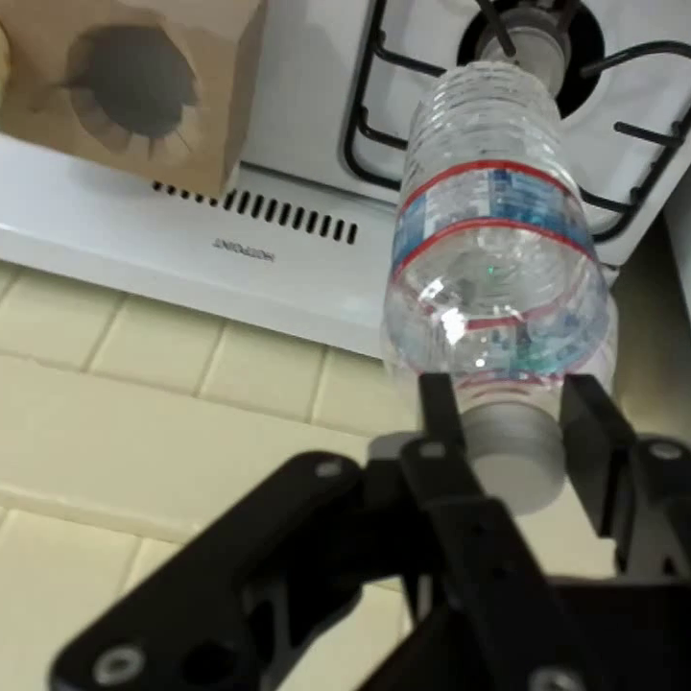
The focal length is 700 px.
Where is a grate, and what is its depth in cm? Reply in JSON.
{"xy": [283, 214], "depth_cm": 55.1}
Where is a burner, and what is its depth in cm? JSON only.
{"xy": [557, 51], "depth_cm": 44.9}
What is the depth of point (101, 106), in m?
0.41
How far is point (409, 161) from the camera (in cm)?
25.0
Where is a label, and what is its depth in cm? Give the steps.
Location: (484, 193)
Endpoints: (397, 220), (580, 209)
Apparent span = √((580 - 397)² + (220 - 209)²) = 183 px
True span ≈ 5.4 cm
Distance = focal length · true span / apparent span = 700 · 5.4 / 183 = 20.7 cm
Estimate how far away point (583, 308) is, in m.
0.18
